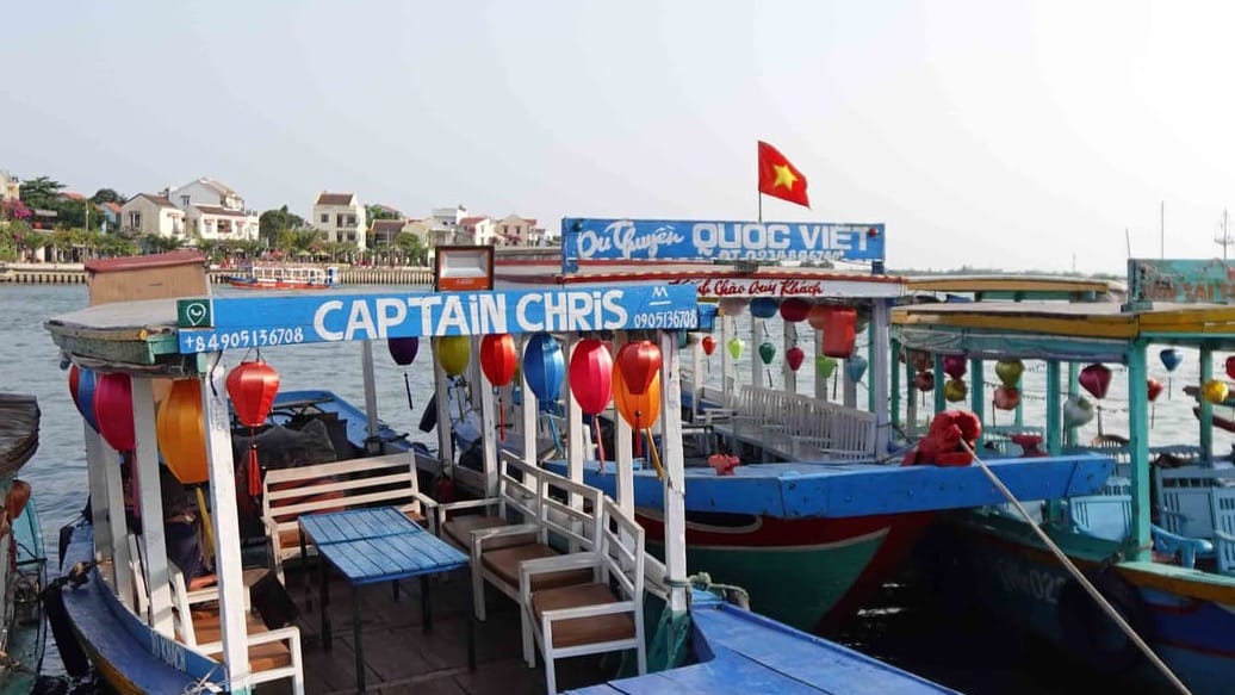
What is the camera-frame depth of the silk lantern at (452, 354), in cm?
765.2
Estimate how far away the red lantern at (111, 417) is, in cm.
556.6
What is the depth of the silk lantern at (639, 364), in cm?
588.3
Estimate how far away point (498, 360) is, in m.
7.56
